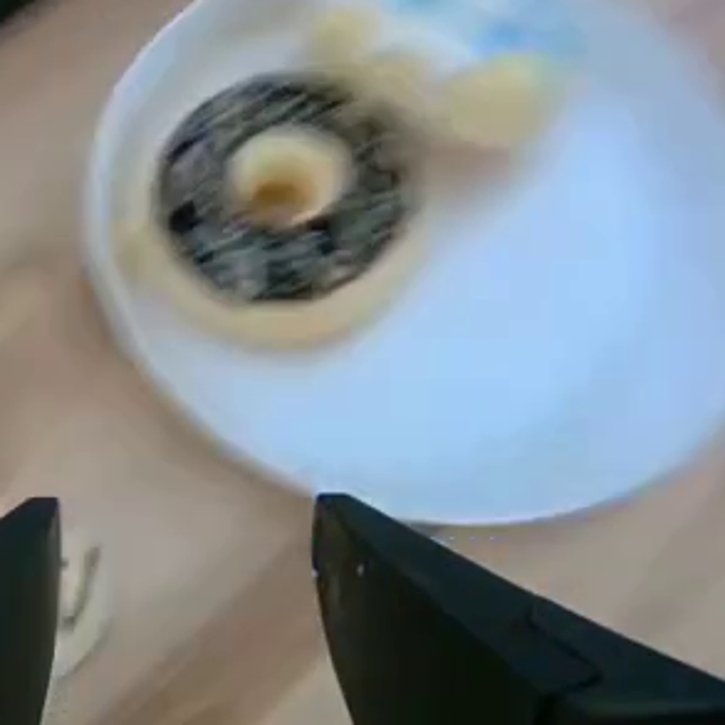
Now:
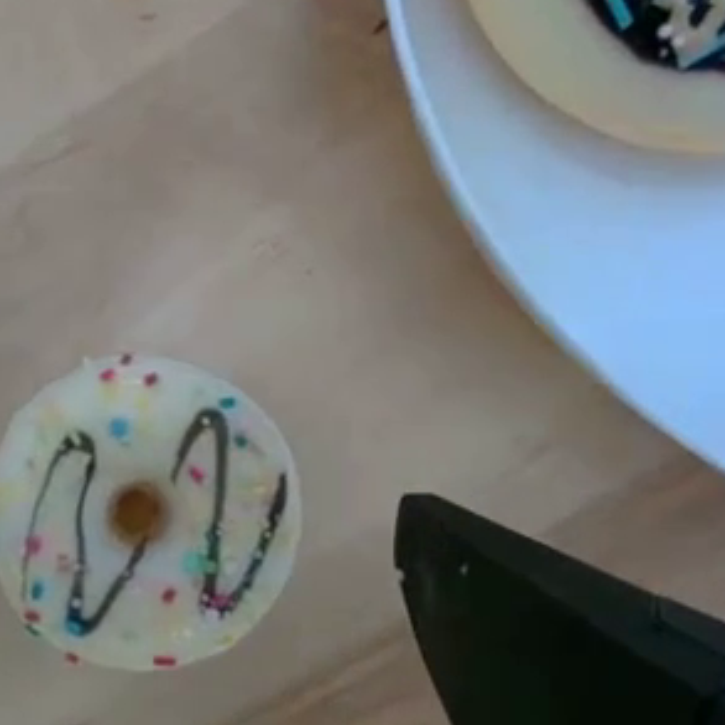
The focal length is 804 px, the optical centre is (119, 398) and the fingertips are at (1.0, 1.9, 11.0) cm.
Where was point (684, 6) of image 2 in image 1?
[235, 278]
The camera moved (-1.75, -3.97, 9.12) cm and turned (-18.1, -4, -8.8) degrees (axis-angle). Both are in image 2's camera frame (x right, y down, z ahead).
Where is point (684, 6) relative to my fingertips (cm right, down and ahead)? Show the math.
Match in image 1: (235, 278)
Lens distortion: small
Corrected for the turn = (235, 278) rotated by (18.1, 4, 8.8) degrees = (348, 20)
Shift in x = 348 - 684 = -336 px
Pixels from centre = 348 - 119 = 229 px
Depth = (focal length * move right - pixels from centre * move ahead) / shift = (804 * (-1.75) - 229 * 9.12) / (-336) = (-1407 - 2088.48) / (-336) = -3495.48 / (-336) = 10.4 cm
Right of the camera: about 7.4 cm
Down from the camera: about -5.2 cm
From the fingertips = (right, down, depth) - fingertips = (7.4, -5.2, 10.4) - (1.0, 1.9, 11.0) = (6.4, -7.1, -0.6) cm
Would the fingertips close on that exact spot? no
